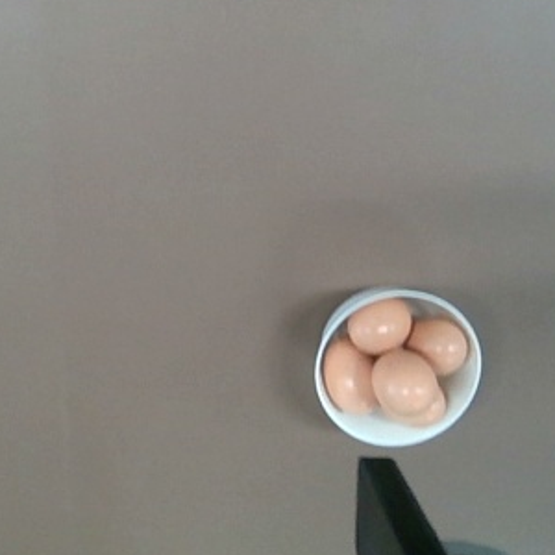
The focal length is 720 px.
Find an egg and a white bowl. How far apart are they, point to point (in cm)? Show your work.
Egg: at (378, 328), depth ≈ 49.7 cm
White bowl: at (374, 430), depth ≈ 52.1 cm
Offset across the image ≈ 7.8 cm
Depth offset = 52.1 − 49.7 = 2.4 cm
Distance = √(offset across the image² + depth offset²) = √(7.8² + 2.4²) = 8.2 cm
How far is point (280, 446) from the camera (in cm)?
57.0
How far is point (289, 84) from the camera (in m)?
0.507
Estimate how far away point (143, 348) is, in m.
0.553
